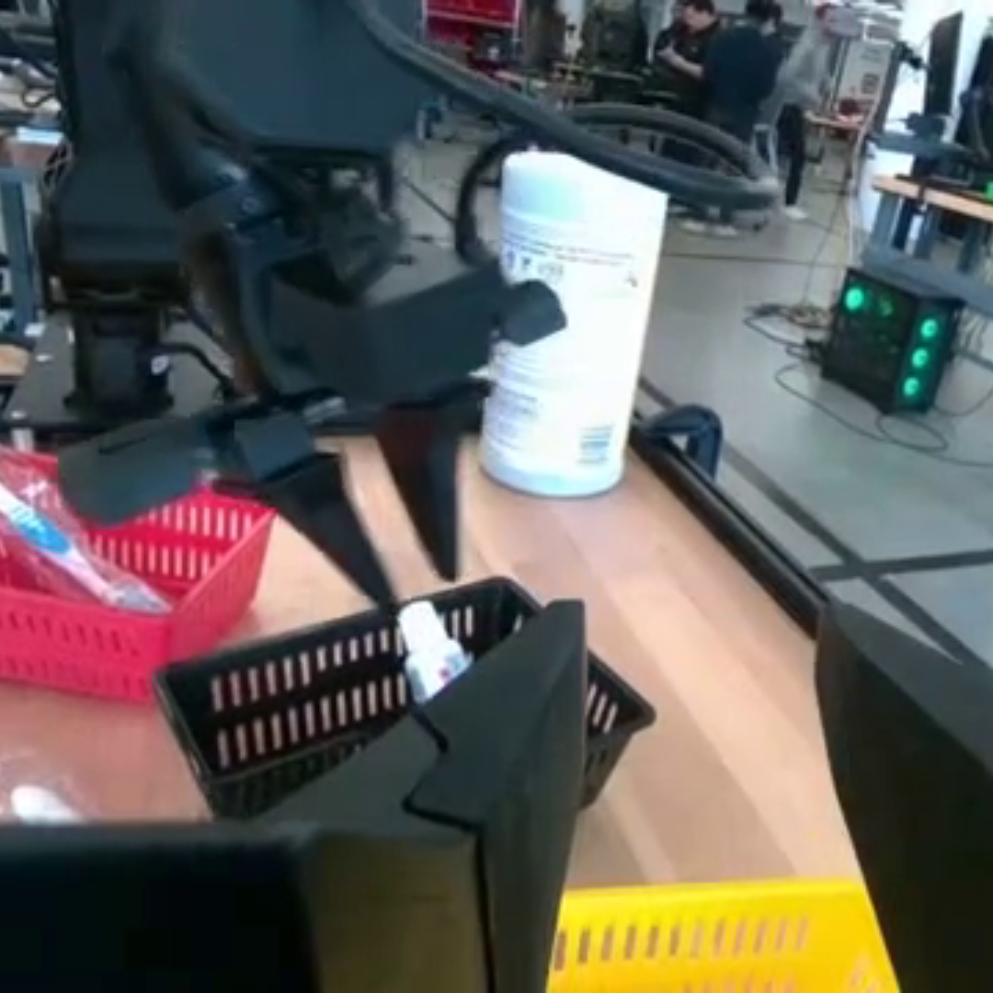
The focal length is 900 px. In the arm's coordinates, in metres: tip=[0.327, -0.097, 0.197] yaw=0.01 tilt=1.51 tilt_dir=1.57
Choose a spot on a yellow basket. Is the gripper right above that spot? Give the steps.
Yellow basket: pixel (737, 936)
Spot straight below the gripper: below the picture
Error right in the picture ≈ 0.048 m
Error up in the picture ≈ 0.110 m
Picture right, in the arm's axes = (cos(yaw), sin(yaw)) = (cos(0.01), sin(0.01)) = (1.000, 0.010)
Picture up, in the arm's axes = (-sin(yaw), cos(yaw)) = (-0.010, 1.000)
Move = error right * picture right + error up * picture up = 0.048 * (1.000, 0.010) + 0.110 * (-0.010, 1.000) = (0.047, 0.110) m
Target = tip + move = (0.327, -0.097) + (0.047, 0.110) = (0.374, 0.013) m
Length of the move = sqrt(0.047^2 + 0.110^2) = 0.120 m
Lined up (within 0.02 m)? 0.120 >= 0.02, so no
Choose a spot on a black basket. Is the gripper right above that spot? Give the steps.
Black basket: pixel (279, 704)
Spot straight below the gripper: below the picture
Error right in the picture ≈ -0.128 m
Error up in the picture ≈ 0.198 m
Picture right, in the arm's axes = (cos(yaw), sin(yaw)) = (cos(0.01), sin(0.01)) = (1.000, 0.010)
Picture up, in the arm's axes = (-sin(yaw), cos(yaw)) = (-0.010, 1.000)
Move = error right * picture right + error up * picture up = -0.128 * (1.000, 0.010) + 0.198 * (-0.010, 1.000) = (-0.130, 0.197) m
Target = tip + move = (0.327, -0.097) + (-0.130, 0.197) = (0.197, 0.100) m
Length of the move = sqrt((-0.130)^2 + 0.197^2) = 0.236 m
Lined up (within 0.02 m)? 0.236 >= 0.02, so no
